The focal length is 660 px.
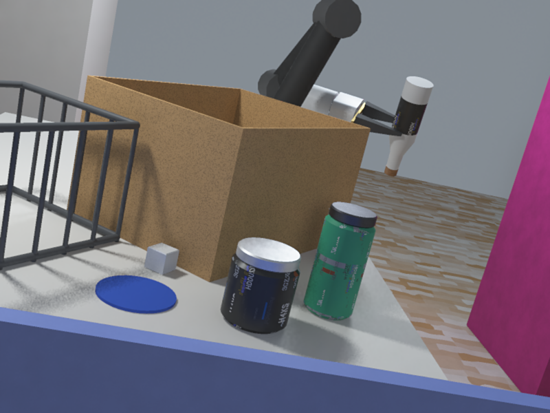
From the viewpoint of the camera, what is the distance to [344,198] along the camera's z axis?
1208 millimetres

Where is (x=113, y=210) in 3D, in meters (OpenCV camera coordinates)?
(-0.245, 0.006, 1.008)

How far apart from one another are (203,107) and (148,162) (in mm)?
327

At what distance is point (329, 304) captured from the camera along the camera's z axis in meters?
0.882

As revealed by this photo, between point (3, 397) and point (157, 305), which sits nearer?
point (3, 397)

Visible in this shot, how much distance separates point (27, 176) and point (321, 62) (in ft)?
2.040

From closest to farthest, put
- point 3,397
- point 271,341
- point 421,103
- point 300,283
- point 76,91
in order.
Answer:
point 3,397 < point 271,341 < point 300,283 < point 421,103 < point 76,91

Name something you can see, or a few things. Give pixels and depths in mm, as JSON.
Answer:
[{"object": "coaster", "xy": [135, 294], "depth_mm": 822}, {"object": "cube", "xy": [161, 258], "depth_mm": 903}, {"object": "jar", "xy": [260, 286], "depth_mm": 781}, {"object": "bottle", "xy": [408, 120], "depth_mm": 1460}]

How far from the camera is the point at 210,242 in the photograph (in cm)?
91.4

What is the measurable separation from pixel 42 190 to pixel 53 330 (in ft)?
1.312

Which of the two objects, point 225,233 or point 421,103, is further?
point 421,103

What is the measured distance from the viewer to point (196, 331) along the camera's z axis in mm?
773

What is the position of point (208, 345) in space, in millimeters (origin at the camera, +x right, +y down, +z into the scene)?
(-49, 104, 494)

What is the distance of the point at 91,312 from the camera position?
2.485ft

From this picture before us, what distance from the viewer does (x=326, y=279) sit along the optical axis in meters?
0.876

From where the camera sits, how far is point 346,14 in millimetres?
1345

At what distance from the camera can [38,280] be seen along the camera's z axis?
80.5 cm

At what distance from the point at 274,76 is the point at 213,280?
0.712 m
